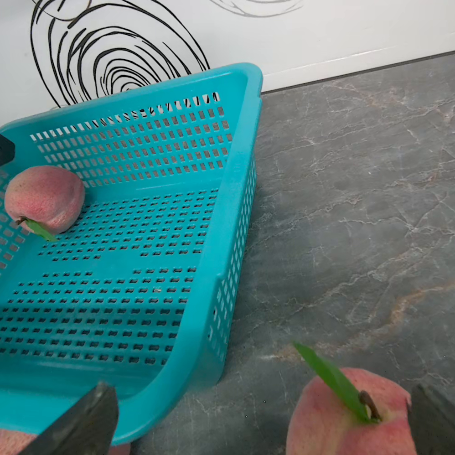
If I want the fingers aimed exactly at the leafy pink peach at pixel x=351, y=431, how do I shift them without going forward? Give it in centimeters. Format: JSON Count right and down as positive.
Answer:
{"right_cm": 3.6, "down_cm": 5.1}
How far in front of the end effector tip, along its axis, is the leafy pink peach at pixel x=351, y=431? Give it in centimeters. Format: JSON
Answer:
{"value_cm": 0.9}
